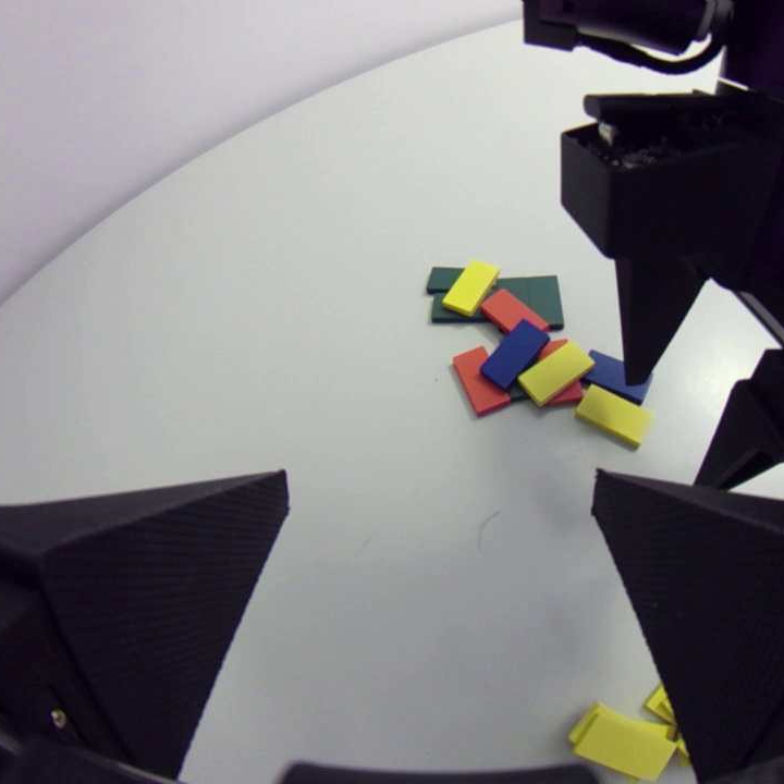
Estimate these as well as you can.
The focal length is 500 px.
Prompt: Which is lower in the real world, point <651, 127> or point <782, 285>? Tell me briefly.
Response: Of point <651, 127> and point <782, 285>, point <782, 285> is lower.

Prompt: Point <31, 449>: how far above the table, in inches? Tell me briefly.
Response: Measured up from the table, point <31, 449> is at 0.0 inches.

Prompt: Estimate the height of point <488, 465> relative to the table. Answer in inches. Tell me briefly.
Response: Relative to the table, the height of point <488, 465> is 0.0 inches.

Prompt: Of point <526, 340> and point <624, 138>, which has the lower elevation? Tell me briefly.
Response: The one that's lower is point <526, 340>.

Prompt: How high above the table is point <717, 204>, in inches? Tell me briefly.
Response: Relative to the table, the height of point <717, 204> is 6.6 inches.

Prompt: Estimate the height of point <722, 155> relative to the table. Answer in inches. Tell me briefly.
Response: Point <722, 155> is 7.1 inches above the table.

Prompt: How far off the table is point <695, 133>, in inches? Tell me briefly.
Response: Measured up from the table, point <695, 133> is at 7.1 inches.

